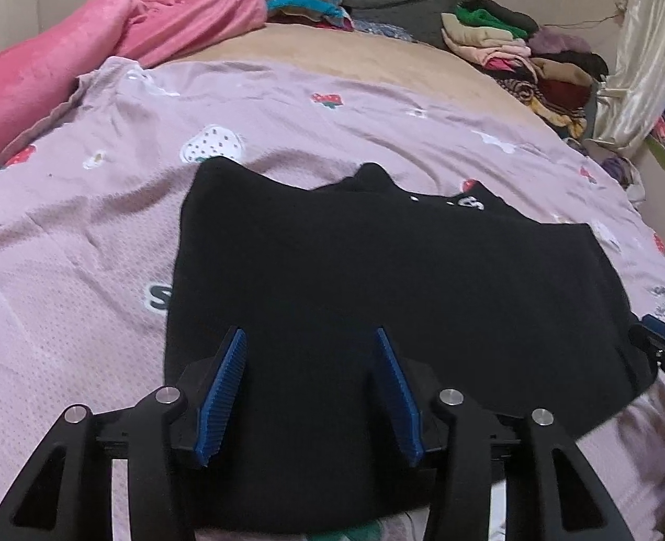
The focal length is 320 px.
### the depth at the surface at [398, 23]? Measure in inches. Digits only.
55.8

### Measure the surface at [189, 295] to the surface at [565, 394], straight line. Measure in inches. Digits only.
9.5

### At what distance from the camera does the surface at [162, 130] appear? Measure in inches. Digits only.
10.8

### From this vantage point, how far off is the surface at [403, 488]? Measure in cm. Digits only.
12.1

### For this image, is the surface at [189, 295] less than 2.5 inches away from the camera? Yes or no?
no

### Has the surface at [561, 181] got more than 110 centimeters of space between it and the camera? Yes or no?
no

